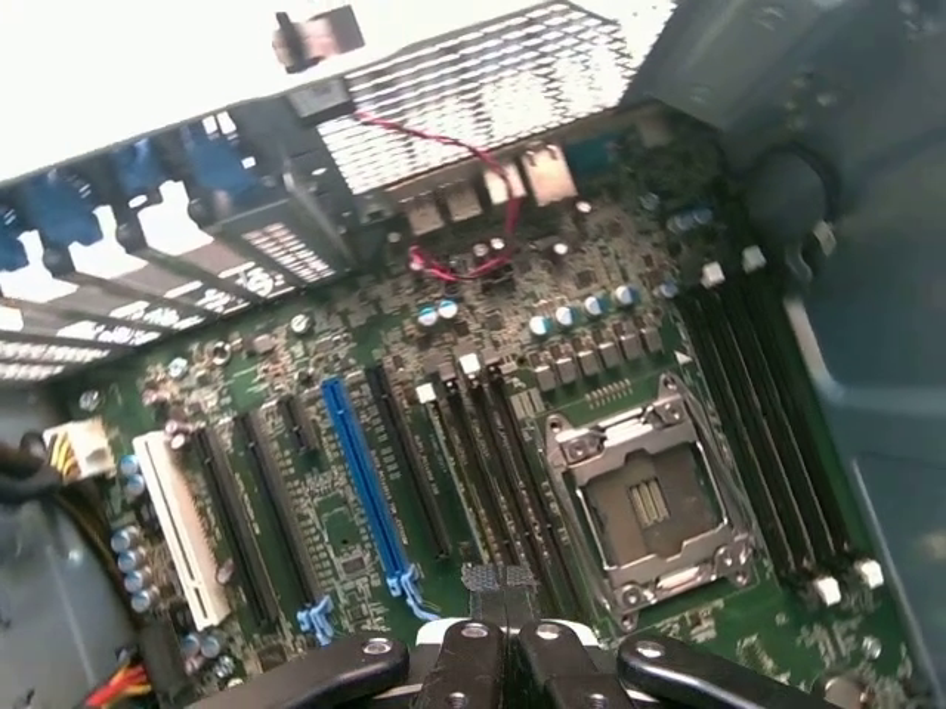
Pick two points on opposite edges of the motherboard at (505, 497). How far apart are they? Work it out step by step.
True size ~ 31.8 cm
Endpoints: (154, 618), (813, 393)
Size in pixels = sqrt((813 - 154)**2 + (618 - 393)**2) = 696 px
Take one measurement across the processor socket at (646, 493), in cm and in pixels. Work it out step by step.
True size ~ 8.4 cm
Endpoints: (617, 415), (683, 589)
Size in pixels = sqrt((683 - 617)**2 + (589 - 415)**2) = 186 px
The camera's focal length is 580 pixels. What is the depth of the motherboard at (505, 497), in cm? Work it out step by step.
Depth = focal length * true size / size in pixels = 580 * 31.8 / 696 = 26.5 cm
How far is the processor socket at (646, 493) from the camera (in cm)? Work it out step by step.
Depth = focal length * true size / size in pixels = 580 * 8.4 / 186 = 26.2 cm
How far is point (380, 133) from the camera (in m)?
0.185
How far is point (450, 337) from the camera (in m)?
0.266
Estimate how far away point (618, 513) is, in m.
0.263
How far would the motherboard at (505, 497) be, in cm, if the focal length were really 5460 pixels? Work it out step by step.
Depth = focal length * true size / size in pixels = 5460 * 31.8 / 696 = 249.5 cm
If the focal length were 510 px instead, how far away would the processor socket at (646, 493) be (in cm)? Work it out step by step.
Depth = focal length * true size / size in pixels = 510 * 8.4 / 186 = 23.0 cm
